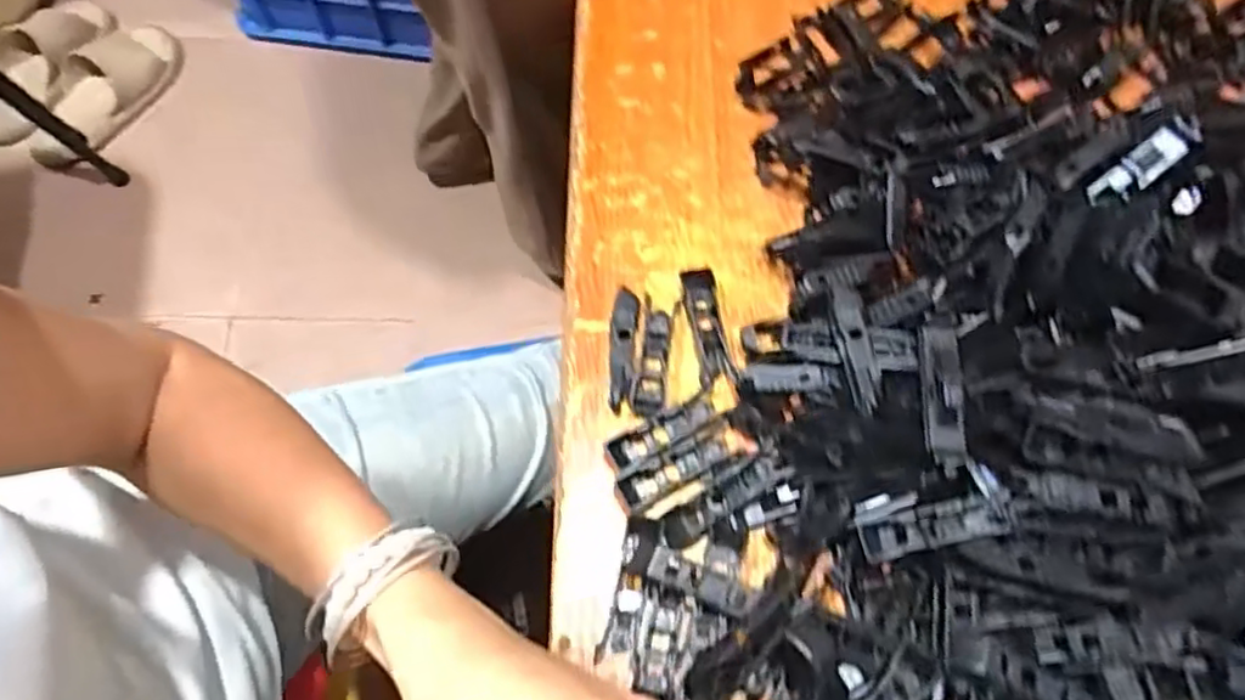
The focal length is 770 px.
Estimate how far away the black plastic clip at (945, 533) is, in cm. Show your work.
Opposite edges: (860, 544), (1008, 510)
Real span ≈ 6.9 cm
Span in pixels = √((1008 − 860)² + (544 − 510)²) = 152 px
Distance from the camera = focal length × real span / span in pixels = 770 × 6.9 / 152 = 35.0 cm
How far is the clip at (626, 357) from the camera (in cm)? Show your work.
Opposite edges: (627, 288), (616, 413)
Real span ≈ 6.8 cm
Span in pixels = √((627 − 616)² + (413 − 288)²) = 125 px
Distance from the camera = focal length × real span / span in pixels = 770 × 6.8 / 125 = 41.9 cm
